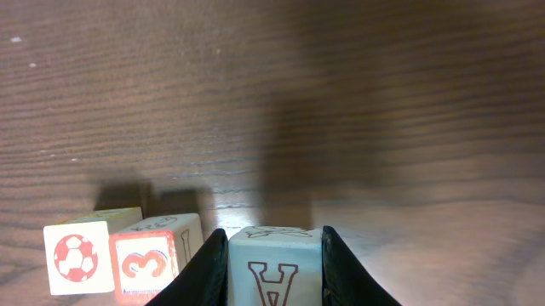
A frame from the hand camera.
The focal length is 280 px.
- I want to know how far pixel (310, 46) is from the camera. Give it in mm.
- ~136 mm.
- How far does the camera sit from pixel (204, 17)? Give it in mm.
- ~141 mm.
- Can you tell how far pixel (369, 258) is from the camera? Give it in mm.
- ~133 mm.
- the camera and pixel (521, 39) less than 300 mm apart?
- Yep.
